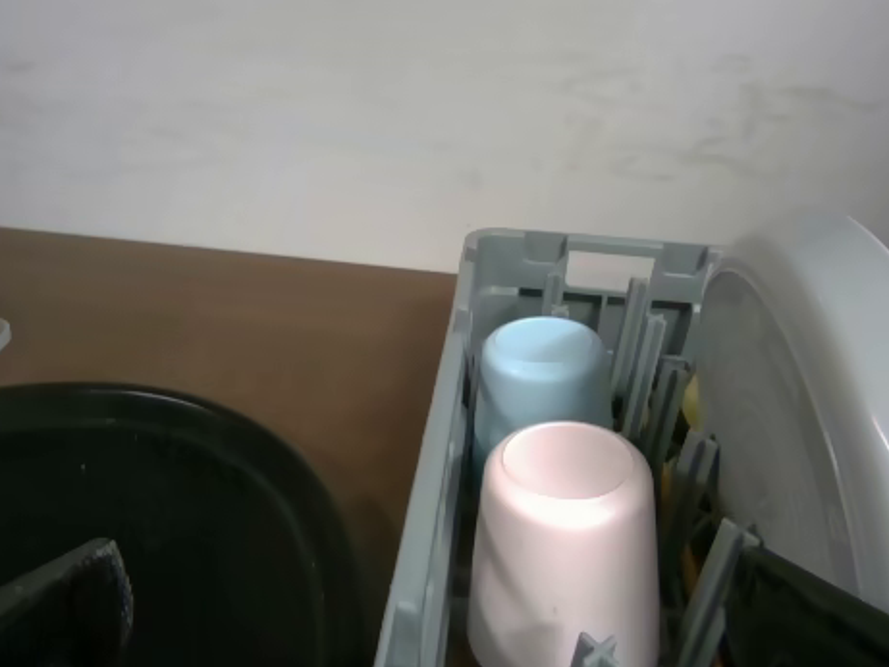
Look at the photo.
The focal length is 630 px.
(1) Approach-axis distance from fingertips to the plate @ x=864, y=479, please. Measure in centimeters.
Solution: 2.5 centimeters
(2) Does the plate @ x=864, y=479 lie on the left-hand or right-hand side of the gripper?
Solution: right
